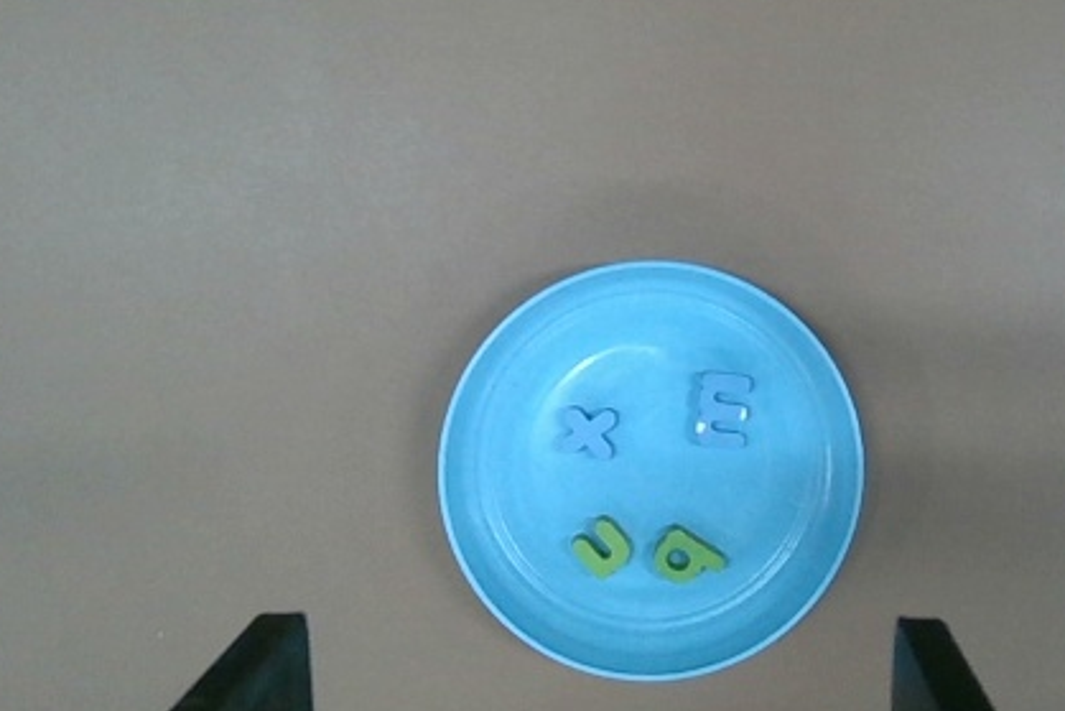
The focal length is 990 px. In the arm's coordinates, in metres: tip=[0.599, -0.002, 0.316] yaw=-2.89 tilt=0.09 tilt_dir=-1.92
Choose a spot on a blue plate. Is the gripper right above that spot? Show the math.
Blue plate: at (650, 447)
Where the gripper would land: (609, 421)
Offset right in the image: about 0.020 m
Offset up in the image: about -0.014 m
Image right, in the arm's axes = (cos(yaw), sin(yaw)) = (cos(-2.89), sin(-2.89)) = (-0.969, -0.249)
Image up, in the arm's axes = (-sin(yaw), cos(yaw)) = (0.249, -0.969)
Move = offset right * image right + offset up * image up = 0.020 * (-0.969, -0.249) + (-0.014) * (0.249, -0.969) = (-0.023, 0.009) m
Goal = tip + move = (0.599, -0.002) + (-0.023, 0.009) = (0.576, 0.007) m
Distance to move = sqrt((-0.023)^2 + 0.009^2) = 0.025 m
Lined up (within 0.02 m)? 0.025 >= 0.02, so no
